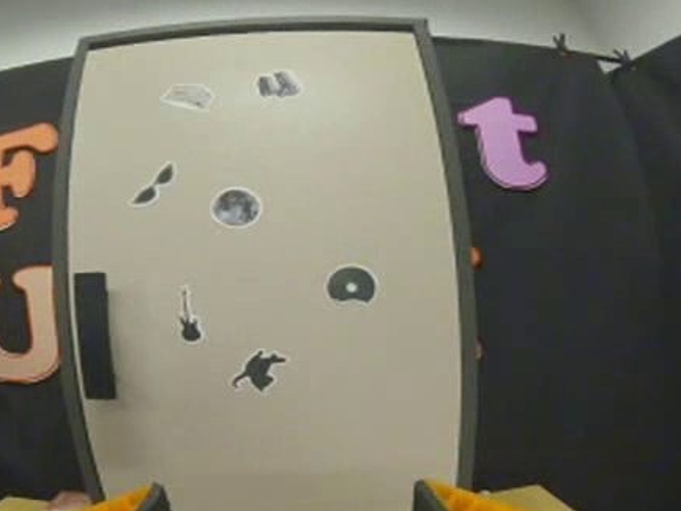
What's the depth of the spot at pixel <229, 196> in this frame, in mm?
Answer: Close to 433 millimetres.
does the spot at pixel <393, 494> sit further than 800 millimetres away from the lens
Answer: nope
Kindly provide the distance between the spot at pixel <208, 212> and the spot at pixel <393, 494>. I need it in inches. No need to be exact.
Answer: Somewhere around 14 inches.
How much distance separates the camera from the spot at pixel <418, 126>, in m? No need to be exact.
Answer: 0.46 metres from the camera.
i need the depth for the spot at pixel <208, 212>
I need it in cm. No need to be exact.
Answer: The spot at pixel <208, 212> sits about 43 centimetres away.
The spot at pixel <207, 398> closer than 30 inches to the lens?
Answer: yep
